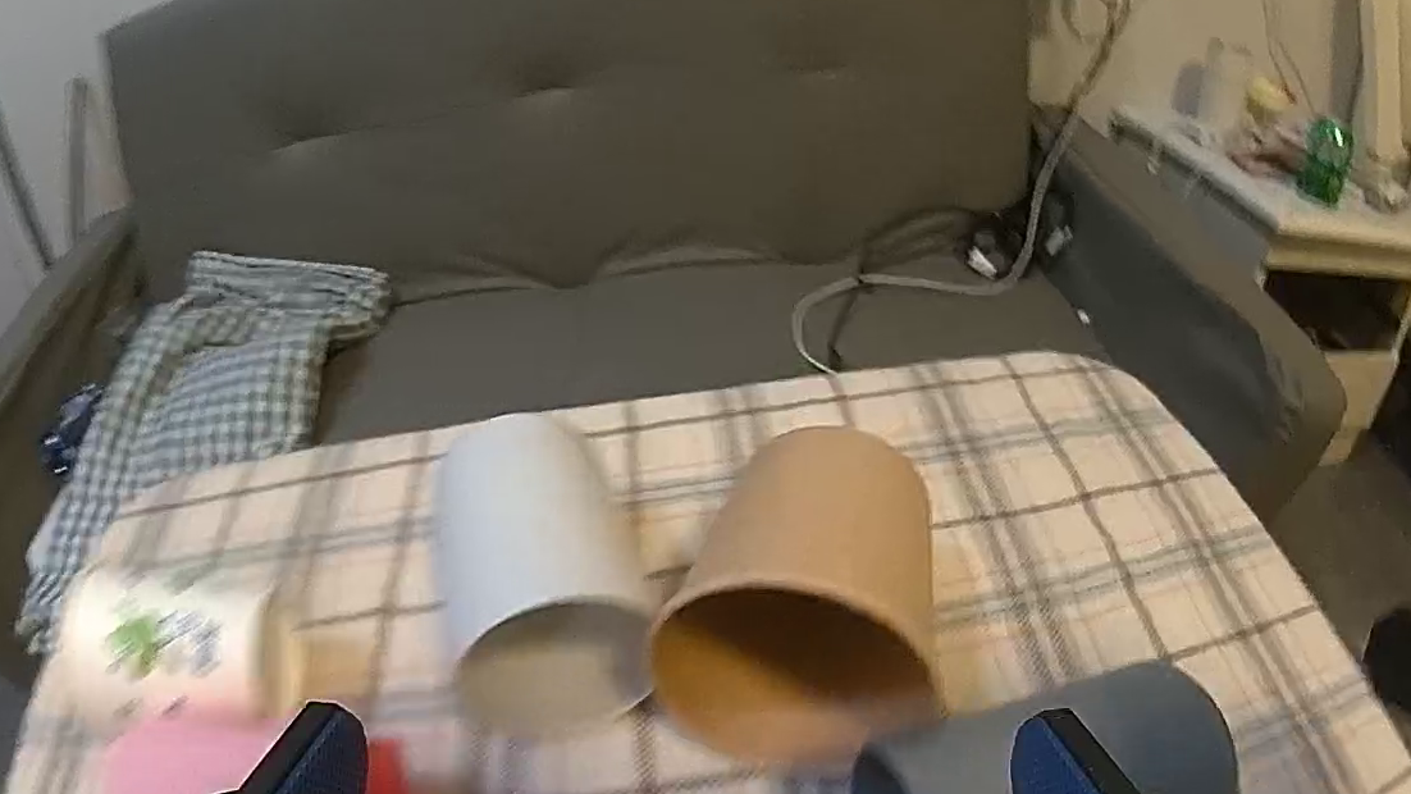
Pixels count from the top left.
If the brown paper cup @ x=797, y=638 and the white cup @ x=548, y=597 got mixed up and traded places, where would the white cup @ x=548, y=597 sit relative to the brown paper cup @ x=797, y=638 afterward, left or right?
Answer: right
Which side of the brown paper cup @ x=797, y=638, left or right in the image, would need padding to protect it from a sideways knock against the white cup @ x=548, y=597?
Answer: left
